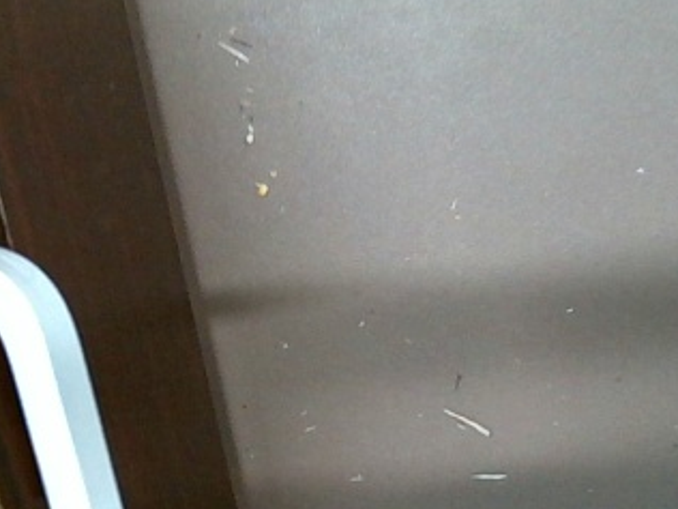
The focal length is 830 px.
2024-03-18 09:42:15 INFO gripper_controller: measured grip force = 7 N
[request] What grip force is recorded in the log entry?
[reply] 7 N
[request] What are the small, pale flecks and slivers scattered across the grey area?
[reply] Small bits of debris
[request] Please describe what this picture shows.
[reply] The picture shows a grey surface scattered with small bits of debris, beside a dark brown border with a curved white bar at the lower left.
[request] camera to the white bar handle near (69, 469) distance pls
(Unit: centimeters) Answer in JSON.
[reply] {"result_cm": 13}
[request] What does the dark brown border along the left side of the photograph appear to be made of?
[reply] Dark wood or wood-effect material
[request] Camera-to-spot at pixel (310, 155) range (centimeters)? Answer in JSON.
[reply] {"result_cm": 28}
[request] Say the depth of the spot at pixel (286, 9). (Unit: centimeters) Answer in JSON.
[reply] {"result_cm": 27}
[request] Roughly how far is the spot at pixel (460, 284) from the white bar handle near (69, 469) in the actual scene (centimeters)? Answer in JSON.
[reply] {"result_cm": 17}
